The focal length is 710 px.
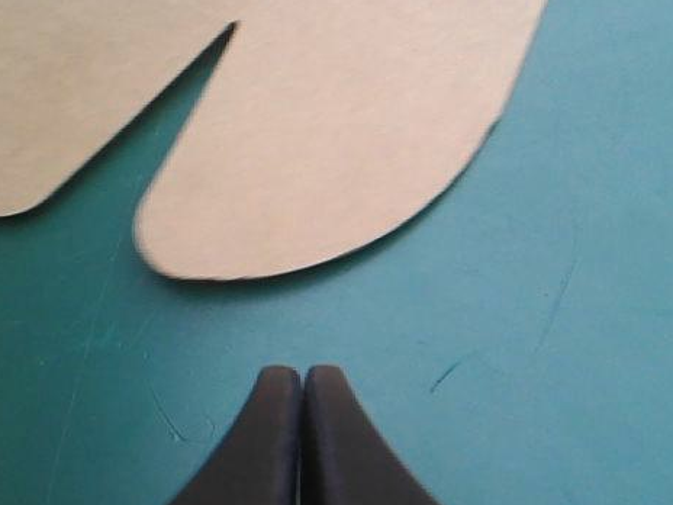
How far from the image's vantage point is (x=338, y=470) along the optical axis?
8.7 centimetres

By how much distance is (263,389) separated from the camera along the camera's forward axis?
0.351 ft

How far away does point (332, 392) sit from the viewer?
107 millimetres

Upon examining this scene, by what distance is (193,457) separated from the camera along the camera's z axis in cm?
20.0

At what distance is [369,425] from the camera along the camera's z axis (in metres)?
0.099

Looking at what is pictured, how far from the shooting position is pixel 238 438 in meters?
0.093

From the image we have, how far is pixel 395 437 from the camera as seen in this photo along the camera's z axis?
0.649 feet
